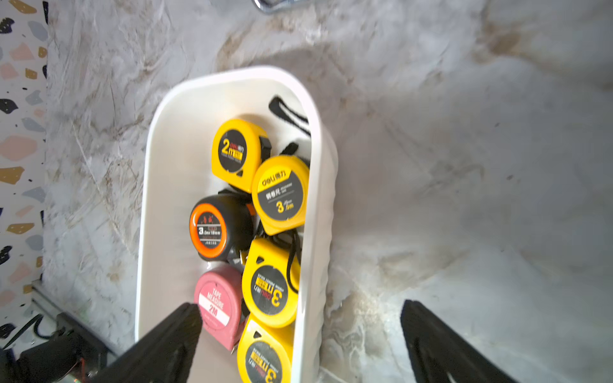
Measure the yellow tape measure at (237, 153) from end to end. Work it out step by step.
Real size ≈ 5.4 cm
Edge pixels: (224, 180), (253, 124)
Apparent size = √((253 − 224)² + (180 − 124)²) = 63 px
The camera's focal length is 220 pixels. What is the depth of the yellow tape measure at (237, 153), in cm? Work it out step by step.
Distance from the camera = focal length × real size / apparent size = 220 × 5.4 / 63 = 18.9 cm
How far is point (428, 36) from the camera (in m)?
0.14
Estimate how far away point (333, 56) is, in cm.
17.6
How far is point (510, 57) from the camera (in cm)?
12.5
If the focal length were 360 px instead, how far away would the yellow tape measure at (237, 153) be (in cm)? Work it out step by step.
Distance from the camera = focal length × real size / apparent size = 360 × 5.4 / 63 = 30.9 cm
